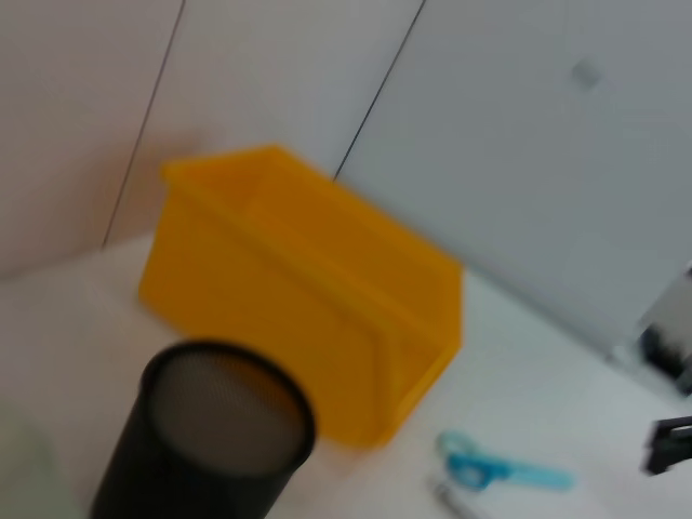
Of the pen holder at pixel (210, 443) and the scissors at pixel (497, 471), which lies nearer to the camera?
pen holder
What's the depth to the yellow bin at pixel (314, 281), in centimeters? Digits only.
39.6
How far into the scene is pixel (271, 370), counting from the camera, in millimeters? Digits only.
332
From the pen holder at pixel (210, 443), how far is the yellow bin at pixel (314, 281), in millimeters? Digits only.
129
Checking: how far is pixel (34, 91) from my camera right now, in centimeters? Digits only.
37.2
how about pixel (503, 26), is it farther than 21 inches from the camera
Yes.
